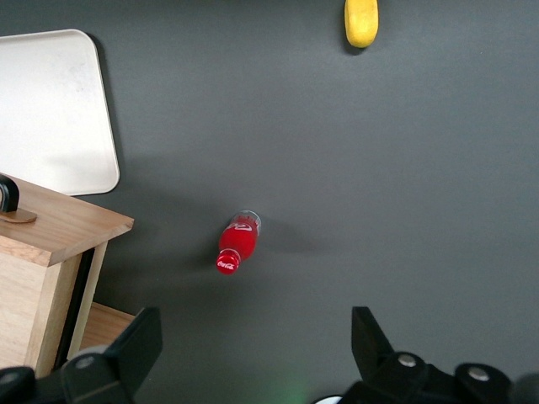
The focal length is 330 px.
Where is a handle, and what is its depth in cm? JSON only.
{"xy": [8, 187], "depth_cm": 29.1}
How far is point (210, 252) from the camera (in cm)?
60.7
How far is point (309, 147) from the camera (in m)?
0.57
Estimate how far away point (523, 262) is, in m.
0.60
